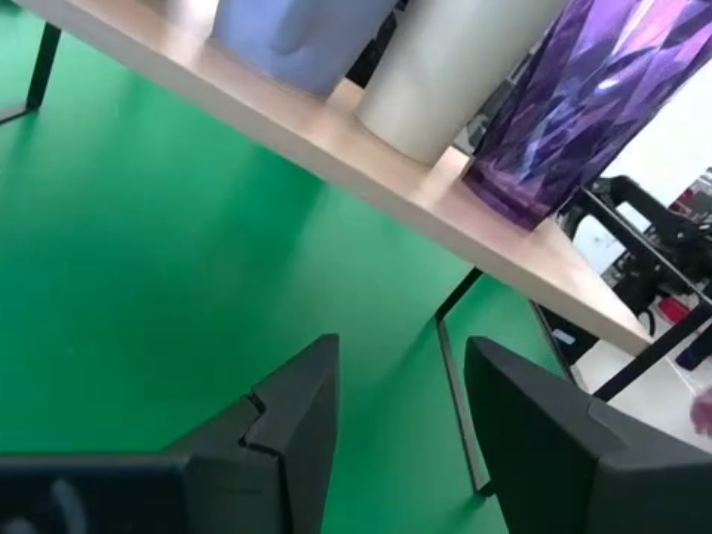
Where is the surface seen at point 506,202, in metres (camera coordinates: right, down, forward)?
(0.103, -0.044, 0.326)

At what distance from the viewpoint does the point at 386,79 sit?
0.302 meters

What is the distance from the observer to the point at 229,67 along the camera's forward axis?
24.4cm

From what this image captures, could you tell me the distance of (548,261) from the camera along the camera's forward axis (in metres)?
0.296

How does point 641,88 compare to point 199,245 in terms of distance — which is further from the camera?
point 199,245

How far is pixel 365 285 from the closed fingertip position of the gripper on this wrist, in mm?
390

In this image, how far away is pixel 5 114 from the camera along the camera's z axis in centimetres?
38.6

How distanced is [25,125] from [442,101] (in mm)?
337

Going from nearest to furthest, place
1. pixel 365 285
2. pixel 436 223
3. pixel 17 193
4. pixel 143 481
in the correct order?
pixel 143 481
pixel 436 223
pixel 17 193
pixel 365 285

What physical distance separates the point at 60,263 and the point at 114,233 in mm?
55

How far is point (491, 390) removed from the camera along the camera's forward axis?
0.292 ft

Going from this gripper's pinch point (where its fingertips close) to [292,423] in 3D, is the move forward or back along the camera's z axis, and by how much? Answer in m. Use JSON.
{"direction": "back", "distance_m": 0.044}

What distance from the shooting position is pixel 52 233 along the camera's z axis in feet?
1.048

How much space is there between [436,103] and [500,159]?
62mm

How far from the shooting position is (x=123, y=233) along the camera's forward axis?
359 millimetres

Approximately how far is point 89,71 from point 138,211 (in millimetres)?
236

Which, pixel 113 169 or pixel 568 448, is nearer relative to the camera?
pixel 568 448

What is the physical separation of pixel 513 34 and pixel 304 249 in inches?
11.05

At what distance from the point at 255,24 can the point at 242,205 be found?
0.233 m

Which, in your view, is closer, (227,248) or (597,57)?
(597,57)

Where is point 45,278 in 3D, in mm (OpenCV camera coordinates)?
(-187, 7, 289)

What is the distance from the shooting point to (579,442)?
0.061 meters

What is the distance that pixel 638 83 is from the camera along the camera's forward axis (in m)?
0.279

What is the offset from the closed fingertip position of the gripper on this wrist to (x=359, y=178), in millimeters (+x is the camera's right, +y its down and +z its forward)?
(-10, -62, 119)

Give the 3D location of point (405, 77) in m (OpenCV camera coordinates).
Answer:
(0.031, -0.116, 0.295)

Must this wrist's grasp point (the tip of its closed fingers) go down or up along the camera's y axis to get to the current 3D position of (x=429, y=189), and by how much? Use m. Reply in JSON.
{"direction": "up", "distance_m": 0.064}

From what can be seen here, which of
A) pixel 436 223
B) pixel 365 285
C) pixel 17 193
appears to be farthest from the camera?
pixel 365 285
